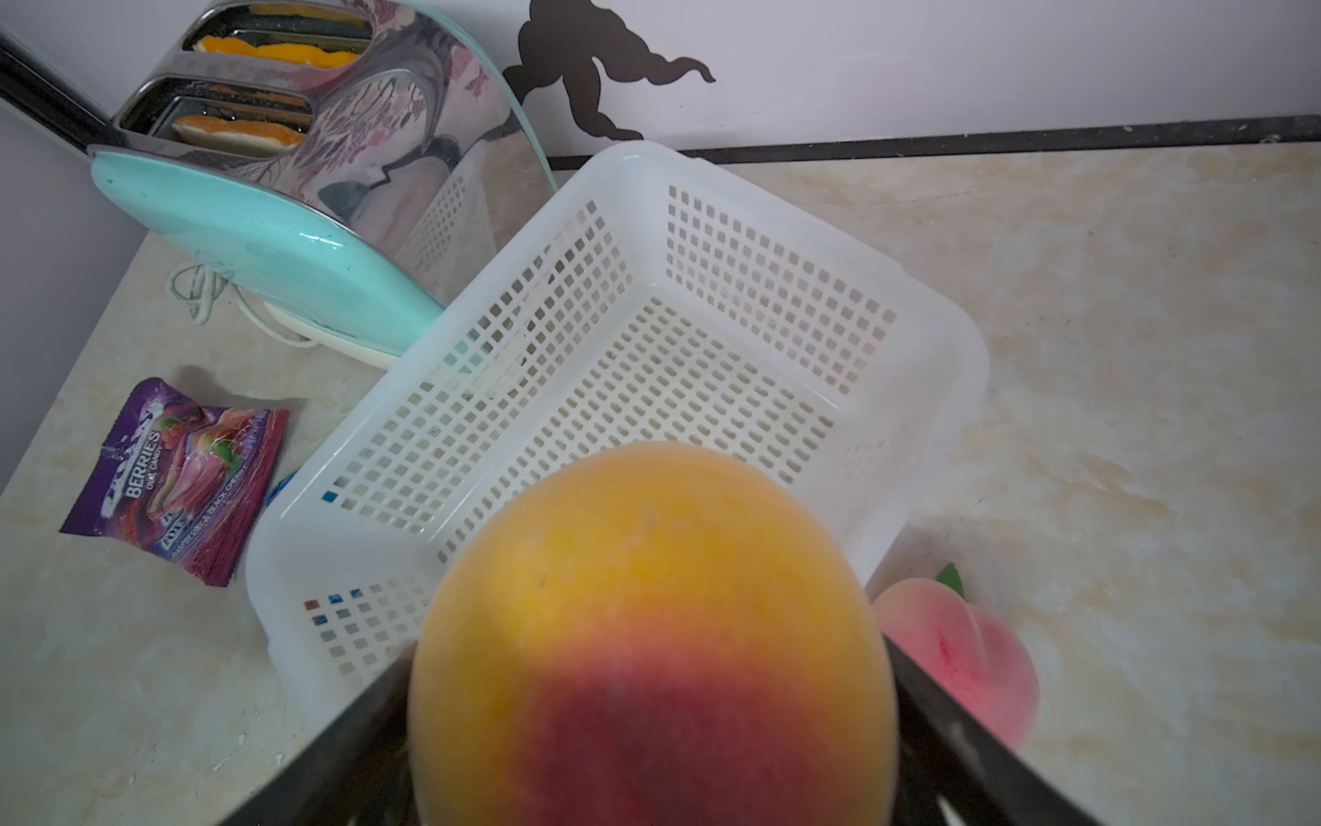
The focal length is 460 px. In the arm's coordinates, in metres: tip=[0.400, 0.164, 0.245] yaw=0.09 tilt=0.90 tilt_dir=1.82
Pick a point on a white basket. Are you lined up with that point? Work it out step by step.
White basket: pixel (951, 358)
Going straight down, the gripper lands at: (712, 635)
Gap right in the image ≈ 0.130 m
Gap up in the image ≈ 0.122 m
Image right, in the arm's axes = (cos(yaw), sin(yaw)) = (cos(0.09), sin(0.09)) = (0.996, 0.090)
Image up, in the arm's axes = (-sin(yaw), cos(yaw)) = (-0.090, 0.996)
Move = gap right × image right + gap up × image up = 0.130 × (0.996, 0.090) + 0.122 × (-0.090, 0.996) = (0.119, 0.133) m
Target = tip + move = (0.400, 0.164) + (0.119, 0.133) = (0.519, 0.297) m
Distance to move = √(0.119² + 0.133²) = 0.178 m
Lined up (within 0.02 m)? 0.178 ≥ 0.02, so no
